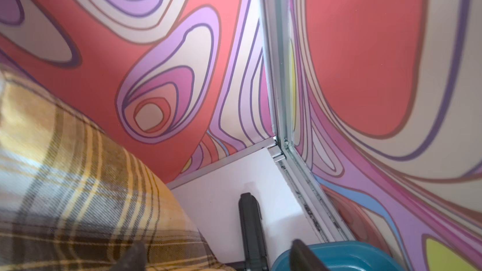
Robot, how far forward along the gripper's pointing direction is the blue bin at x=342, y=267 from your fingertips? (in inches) Approx. 4.8in
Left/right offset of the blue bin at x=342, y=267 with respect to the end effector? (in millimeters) Right: 184mm
